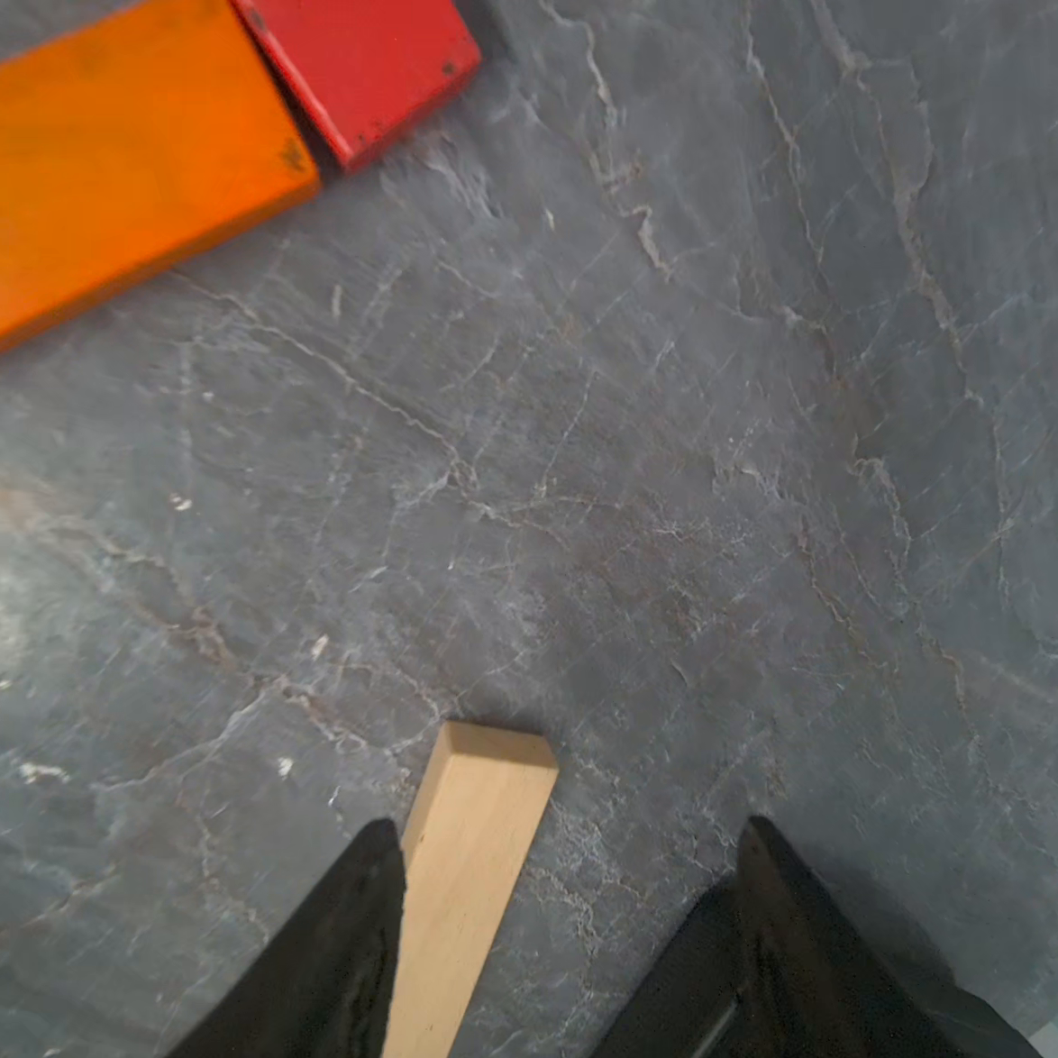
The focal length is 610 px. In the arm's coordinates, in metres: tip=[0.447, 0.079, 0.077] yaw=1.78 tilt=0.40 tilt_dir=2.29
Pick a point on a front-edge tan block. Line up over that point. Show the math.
Front-edge tan block: at (492, 771)
Where the gripper would land: (482, 661)
Offset right in the image ≈ -0.001 m
Offset up in the image ≈ -0.021 m
Image right, in the arm's axes = (cos(yaw), sin(yaw)) = (cos(1.78), sin(1.78)) = (-0.208, 0.978)
Image up, in the arm's axes = (-sin(yaw), cos(yaw)) = (-0.978, -0.208)
Move = offset right × image right + offset up × image up = -0.001 × (-0.208, 0.978) + (-0.021) × (-0.978, -0.208) = (0.021, 0.003) m
New position = tip + move = (0.447, 0.079) + (0.021, 0.003) = (0.468, 0.082) m
Length of the move = √(0.021² + 0.003²) = 0.021 m
Lined up before the move (within 0.02 m)? 0.021 ≥ 0.02, so no
